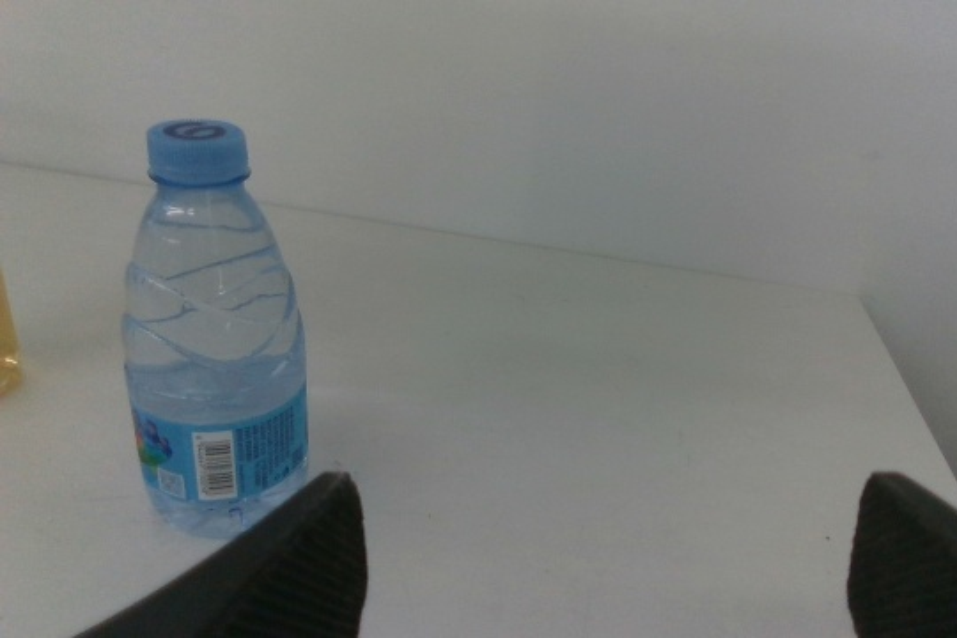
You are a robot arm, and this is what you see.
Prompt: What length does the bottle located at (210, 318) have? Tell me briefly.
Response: Looks like 0.167 m.

